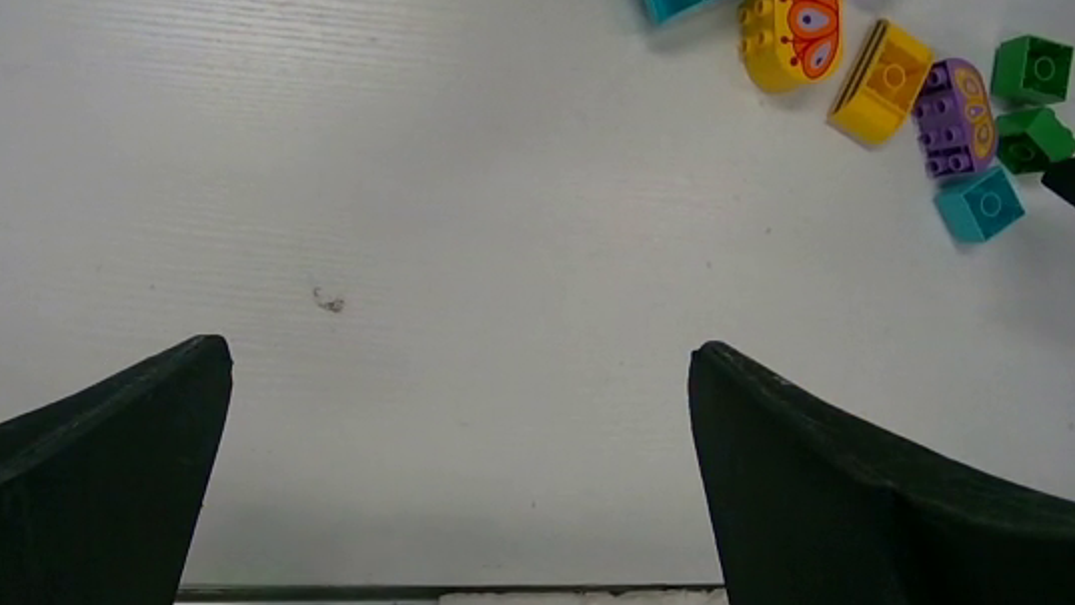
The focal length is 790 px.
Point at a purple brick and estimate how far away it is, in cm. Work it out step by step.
Pixel: (951, 111)
Edges: (942, 60), (965, 176)
Size in the image = sqrt((965 - 942)^2 + (176 - 60)^2) = 118 px
Actual size ≈ 6.3 cm
Depth = focal length * actual size / size in the image = 790 * 6.3 / 118 = 42.2 cm
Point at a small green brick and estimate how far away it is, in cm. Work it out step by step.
Pixel: (1031, 67)
Edges: (1028, 102), (1036, 37)
Size in the image = sqrt((1036 - 1028)^2 + (102 - 37)^2) = 65 px
Actual size ≈ 3.7 cm
Depth = focal length * actual size / size in the image = 790 * 3.7 / 65 = 45.0 cm
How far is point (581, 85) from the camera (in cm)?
40.0
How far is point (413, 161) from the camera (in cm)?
38.5
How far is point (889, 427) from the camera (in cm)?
43.8
